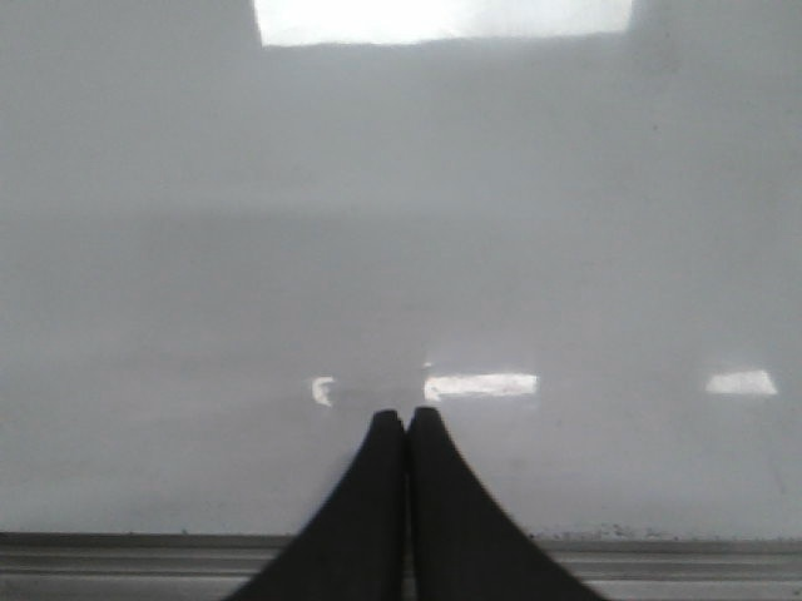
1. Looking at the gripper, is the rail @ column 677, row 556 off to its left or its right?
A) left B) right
B
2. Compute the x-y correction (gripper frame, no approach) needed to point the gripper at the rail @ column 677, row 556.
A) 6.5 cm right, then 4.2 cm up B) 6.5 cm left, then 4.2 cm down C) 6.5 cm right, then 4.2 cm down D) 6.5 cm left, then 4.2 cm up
C
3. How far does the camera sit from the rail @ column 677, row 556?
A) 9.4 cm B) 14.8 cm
B
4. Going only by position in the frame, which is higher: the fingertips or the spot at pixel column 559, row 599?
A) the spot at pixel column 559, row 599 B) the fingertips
B
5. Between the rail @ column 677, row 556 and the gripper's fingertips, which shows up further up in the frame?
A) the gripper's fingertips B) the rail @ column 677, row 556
A
